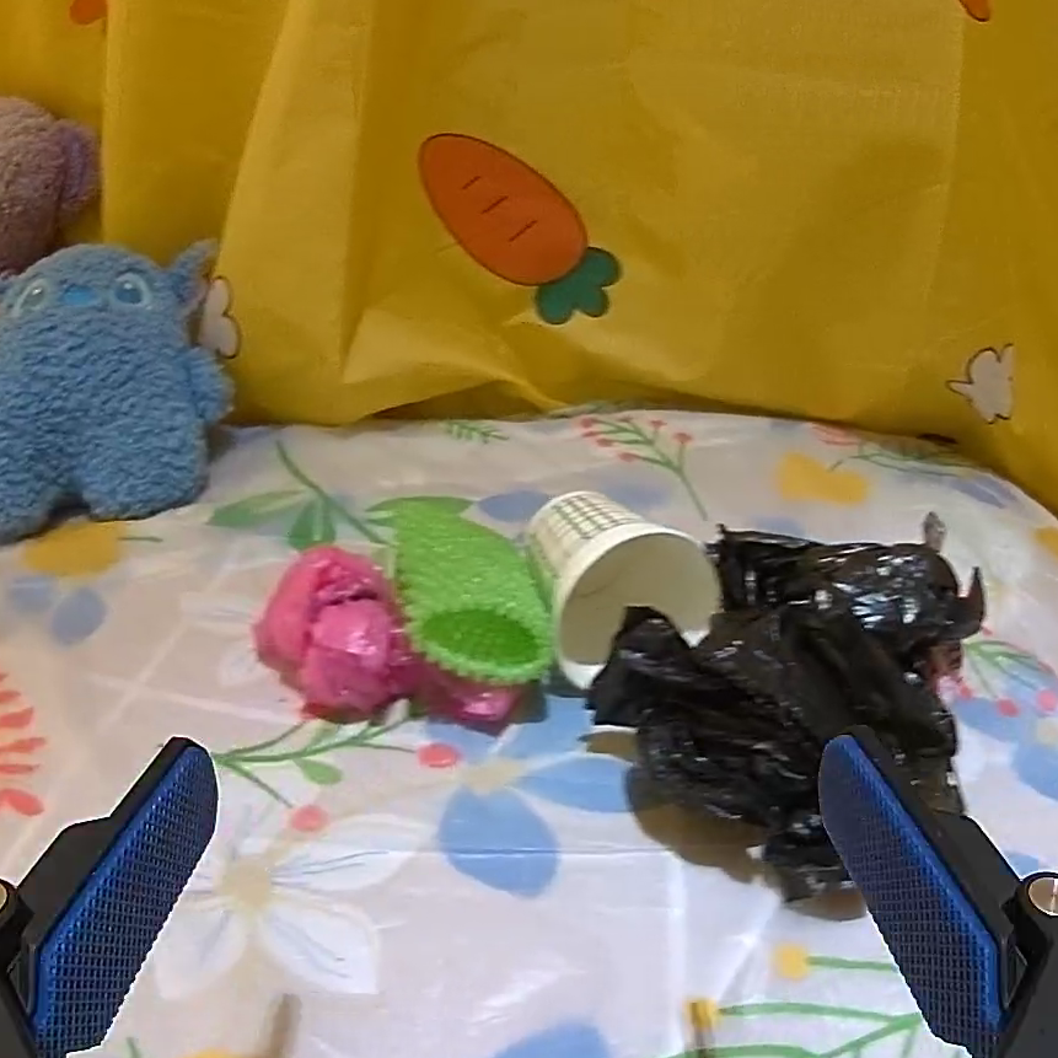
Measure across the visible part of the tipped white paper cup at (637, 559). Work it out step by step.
Real size ≈ 5.6 cm
Edges: (551, 602), (688, 534)
Size in pixels = √((688 - 551)² + (602 - 534)²) = 153 px
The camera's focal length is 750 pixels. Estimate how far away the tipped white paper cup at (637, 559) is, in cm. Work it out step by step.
Distance = focal length × real size / size in pixels = 750 × 5.6 / 153 = 27.5 cm
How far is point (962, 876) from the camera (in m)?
0.071
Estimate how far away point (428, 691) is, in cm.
27.1
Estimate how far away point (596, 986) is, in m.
0.176
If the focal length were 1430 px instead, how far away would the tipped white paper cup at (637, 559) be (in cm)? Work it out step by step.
Distance = focal length × real size / size in pixels = 1430 × 5.6 / 153 = 52.3 cm
